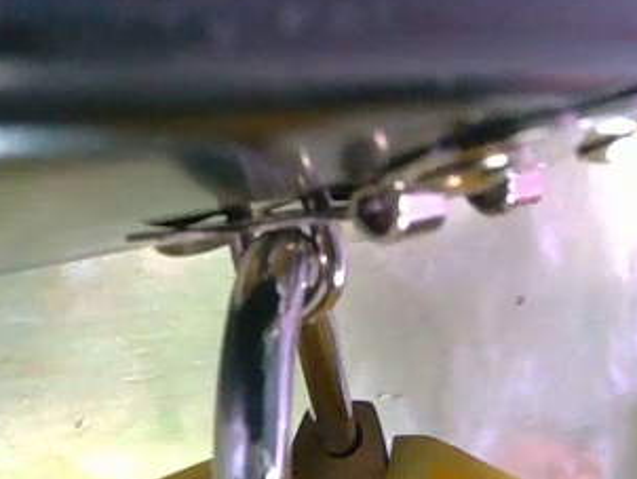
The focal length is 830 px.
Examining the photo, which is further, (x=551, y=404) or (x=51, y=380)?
(x=551, y=404)

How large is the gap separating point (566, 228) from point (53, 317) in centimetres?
18.1

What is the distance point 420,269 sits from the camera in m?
0.21

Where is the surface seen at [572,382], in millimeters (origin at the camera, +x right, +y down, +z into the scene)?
(81, 45, 267)

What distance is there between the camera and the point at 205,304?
0.16 meters

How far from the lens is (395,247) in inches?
7.99

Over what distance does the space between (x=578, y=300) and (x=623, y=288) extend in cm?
3.5

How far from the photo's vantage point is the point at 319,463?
0.296ft

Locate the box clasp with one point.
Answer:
(351, 207)

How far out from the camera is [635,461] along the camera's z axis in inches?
11.79

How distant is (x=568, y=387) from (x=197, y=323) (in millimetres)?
150

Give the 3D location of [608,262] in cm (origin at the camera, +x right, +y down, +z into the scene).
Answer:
(10.1, 0.8, 29.1)

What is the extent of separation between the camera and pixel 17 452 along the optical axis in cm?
13.1

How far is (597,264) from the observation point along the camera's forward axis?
0.28 m

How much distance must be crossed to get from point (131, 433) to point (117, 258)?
0.100 ft

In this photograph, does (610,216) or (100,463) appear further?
(610,216)

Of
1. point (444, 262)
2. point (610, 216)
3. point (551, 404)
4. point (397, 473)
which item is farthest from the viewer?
point (610, 216)

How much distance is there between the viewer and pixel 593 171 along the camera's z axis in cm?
28.6
